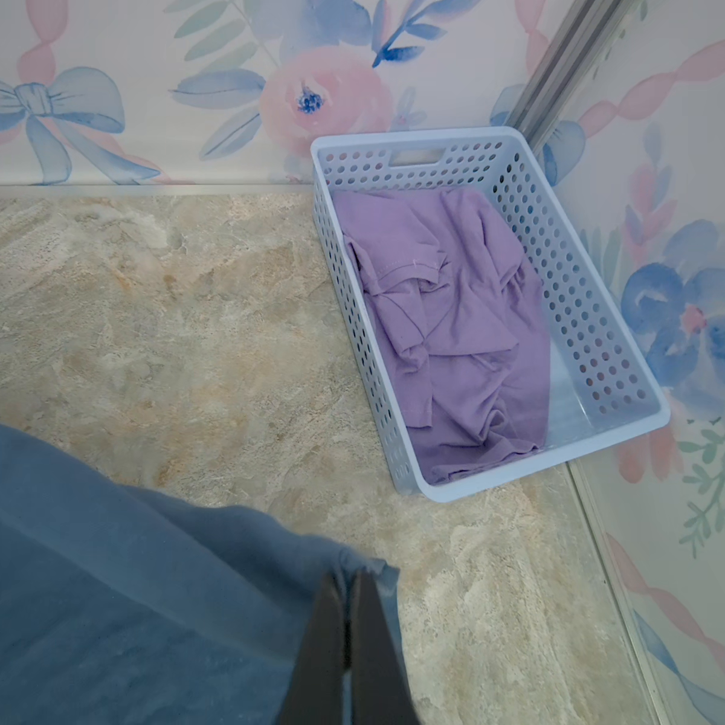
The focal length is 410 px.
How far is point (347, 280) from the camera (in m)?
0.39
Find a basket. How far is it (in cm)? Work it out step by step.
Location: (606, 399)
Edge pixels: (425, 131), (539, 469)
Span in pixels = √((539 - 425)² + (469 - 131)²) = 357 px
Physical span ≈ 34.4 cm
Depth = focal length × physical span / span in pixels = 410 × 34.4 / 357 = 39.5 cm
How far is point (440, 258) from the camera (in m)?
0.45
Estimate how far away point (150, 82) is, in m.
0.38
